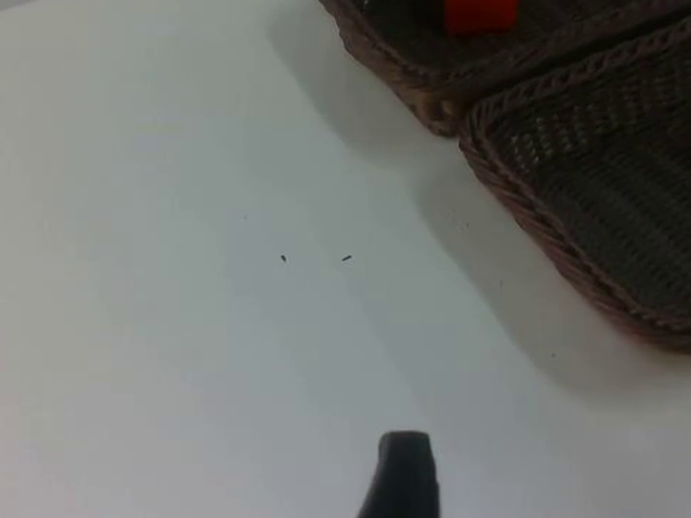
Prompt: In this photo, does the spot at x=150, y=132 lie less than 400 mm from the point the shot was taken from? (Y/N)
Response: N

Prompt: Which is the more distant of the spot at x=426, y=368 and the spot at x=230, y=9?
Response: The spot at x=230, y=9

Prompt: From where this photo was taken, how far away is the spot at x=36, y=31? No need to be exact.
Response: Approx. 690 mm

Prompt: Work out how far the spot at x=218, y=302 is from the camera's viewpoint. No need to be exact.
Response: Approx. 504 mm

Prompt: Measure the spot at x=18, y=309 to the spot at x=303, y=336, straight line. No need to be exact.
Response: Approx. 168 mm

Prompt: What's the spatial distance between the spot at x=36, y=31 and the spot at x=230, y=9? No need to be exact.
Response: Approx. 151 mm

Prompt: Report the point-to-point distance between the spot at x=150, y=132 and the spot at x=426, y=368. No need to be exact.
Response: Approx. 265 mm

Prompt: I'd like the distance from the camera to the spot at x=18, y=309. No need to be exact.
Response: Approx. 512 mm

